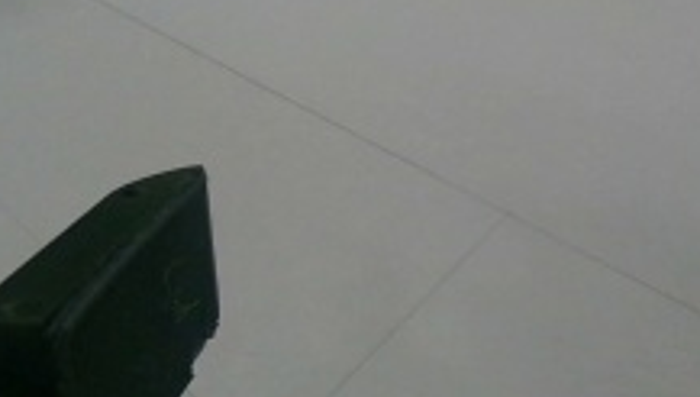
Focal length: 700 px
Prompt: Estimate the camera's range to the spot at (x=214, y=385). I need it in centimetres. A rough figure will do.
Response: 18 centimetres.

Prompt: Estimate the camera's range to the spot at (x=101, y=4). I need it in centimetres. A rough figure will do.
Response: 34 centimetres.

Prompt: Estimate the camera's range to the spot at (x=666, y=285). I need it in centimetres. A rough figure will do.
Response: 17 centimetres.

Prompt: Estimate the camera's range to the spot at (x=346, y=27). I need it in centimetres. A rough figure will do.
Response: 28 centimetres.

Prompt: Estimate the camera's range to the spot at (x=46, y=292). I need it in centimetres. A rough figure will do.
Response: 7 centimetres.

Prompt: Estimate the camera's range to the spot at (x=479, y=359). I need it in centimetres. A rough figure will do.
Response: 17 centimetres.

